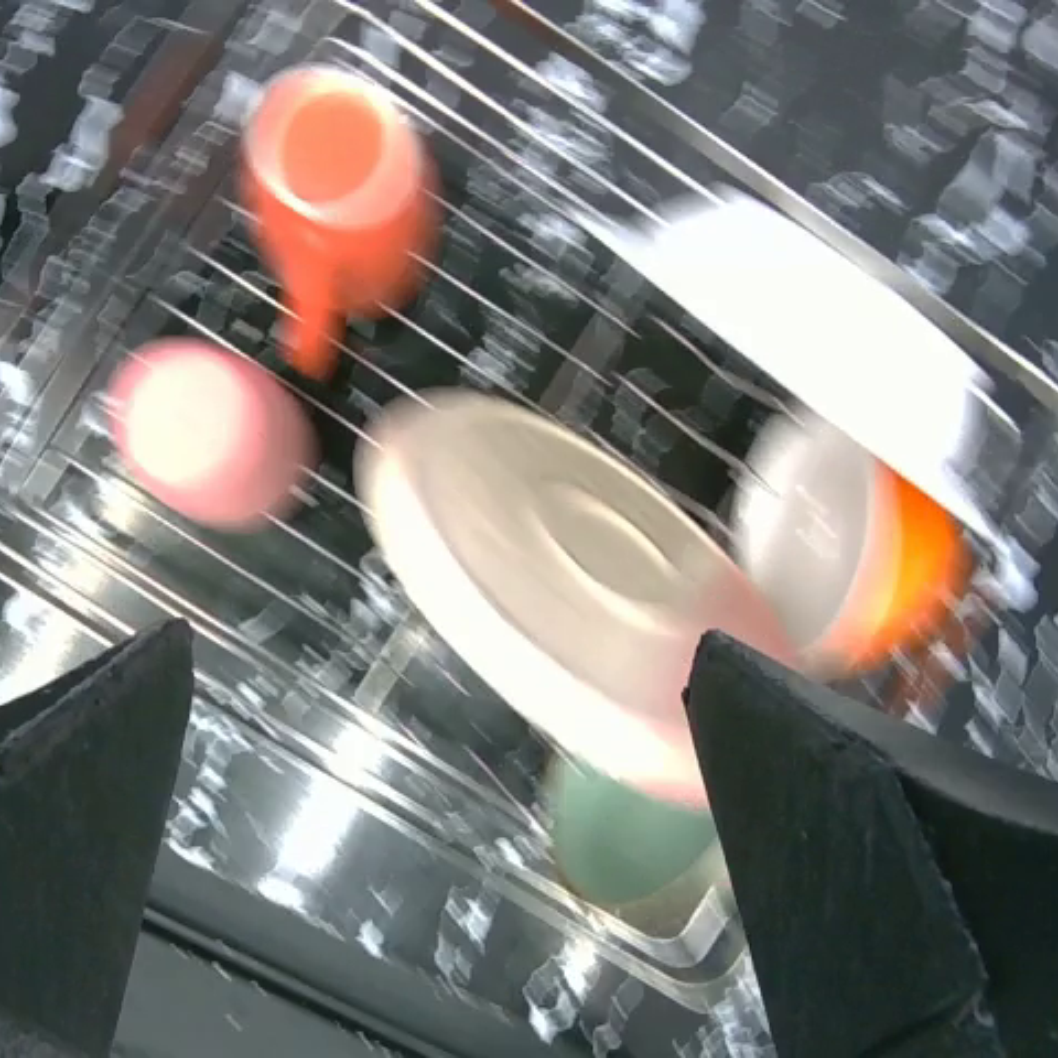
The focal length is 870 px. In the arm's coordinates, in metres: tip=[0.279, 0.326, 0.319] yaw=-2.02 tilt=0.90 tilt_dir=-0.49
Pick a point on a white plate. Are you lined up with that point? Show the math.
White plate: at (538, 552)
Spot straight below the gripper: (416, 613)
Error right in the image ≈ 0.045 m
Error up in the image ≈ 0.019 m
Image right, in the arm's axes = (cos(yaw), sin(yaw)) = (cos(-2.02), sin(-2.02)) = (-0.434, -0.901)
Image up, in the arm's axes = (-sin(yaw), cos(yaw)) = (0.901, -0.434)
Move = error right × image right + error up × image up = 0.045 × (-0.434, -0.901) + 0.019 × (0.901, -0.434) = (-0.002, -0.049) m
Target = tip + move = (0.279, 0.326) + (-0.002, -0.049) = (0.277, 0.277) m
Length of the move = √((-0.002)² + (-0.049)²) = 0.049 m
Lined up (within 0.02 m)? 0.049 ≥ 0.02, so no
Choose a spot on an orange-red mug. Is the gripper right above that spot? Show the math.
Orange-red mug: at (338, 170)
Spot straight below the gripper: (416, 613)
Error right in the image ≈ -0.028 m
Error up in the image ≈ 0.165 m
Image right, in the arm's axes = (cos(yaw), sin(yaw)) = (cos(-2.02), sin(-2.02)) = (-0.434, -0.901)
Image up, in the arm's axes = (-sin(yaw), cos(yaw)) = (0.901, -0.434)
Move = error right × image right + error up × image up = -0.028 × (-0.434, -0.901) + 0.165 × (0.901, -0.434) = (0.161, -0.046) m
Target = tip + move = (0.279, 0.326) + (0.161, -0.046) = (0.440, 0.280) m
Length of the move = √(0.161² + (-0.046)²) = 0.167 m
Lined up (within 0.02 m)? 0.167 ≥ 0.02, so no
